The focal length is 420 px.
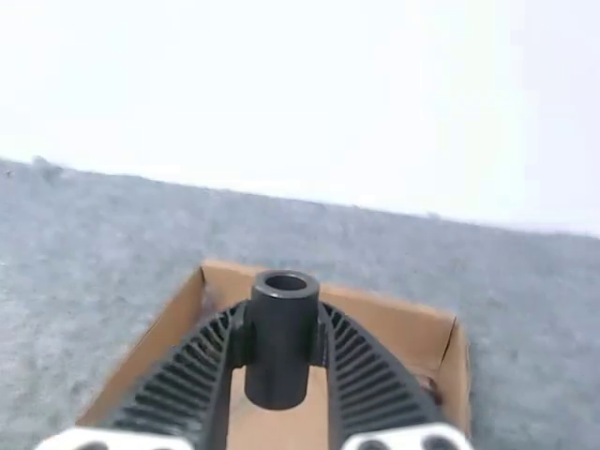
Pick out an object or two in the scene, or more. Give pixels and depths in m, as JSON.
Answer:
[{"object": "pale wall", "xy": [300, 94], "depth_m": 0.334}, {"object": "black sleeve", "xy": [279, 367], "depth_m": 0.115}]

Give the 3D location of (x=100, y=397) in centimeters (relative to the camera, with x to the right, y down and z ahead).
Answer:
(-9.2, 7.6, 18.7)

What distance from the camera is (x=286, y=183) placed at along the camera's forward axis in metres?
0.386

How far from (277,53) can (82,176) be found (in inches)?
9.65

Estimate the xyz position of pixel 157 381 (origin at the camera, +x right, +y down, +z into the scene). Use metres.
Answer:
(-0.031, 0.032, 0.087)

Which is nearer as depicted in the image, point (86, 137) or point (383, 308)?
point (383, 308)

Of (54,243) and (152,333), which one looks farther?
(54,243)

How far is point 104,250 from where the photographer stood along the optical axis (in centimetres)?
33.4

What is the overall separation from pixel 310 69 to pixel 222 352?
0.268m

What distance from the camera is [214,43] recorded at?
0.326m

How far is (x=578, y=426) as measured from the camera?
217 millimetres

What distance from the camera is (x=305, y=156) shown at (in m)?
0.365

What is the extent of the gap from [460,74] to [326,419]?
24.2cm

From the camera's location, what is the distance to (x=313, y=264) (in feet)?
1.045

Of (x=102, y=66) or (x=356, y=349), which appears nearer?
(x=356, y=349)

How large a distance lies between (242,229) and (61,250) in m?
0.141

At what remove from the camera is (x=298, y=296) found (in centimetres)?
10.9

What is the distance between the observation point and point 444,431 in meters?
0.075
